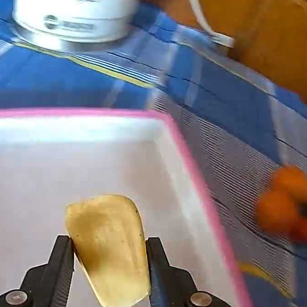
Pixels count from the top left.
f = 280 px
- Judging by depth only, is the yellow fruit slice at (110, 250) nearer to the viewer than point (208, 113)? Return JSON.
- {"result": true}
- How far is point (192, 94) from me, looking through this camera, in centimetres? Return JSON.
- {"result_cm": 31.0}
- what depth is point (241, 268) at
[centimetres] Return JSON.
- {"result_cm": 17.8}
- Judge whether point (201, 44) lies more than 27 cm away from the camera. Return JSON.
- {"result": true}
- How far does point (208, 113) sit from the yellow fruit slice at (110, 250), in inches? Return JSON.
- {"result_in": 8.8}
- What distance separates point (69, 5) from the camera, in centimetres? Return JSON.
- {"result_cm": 25.3}
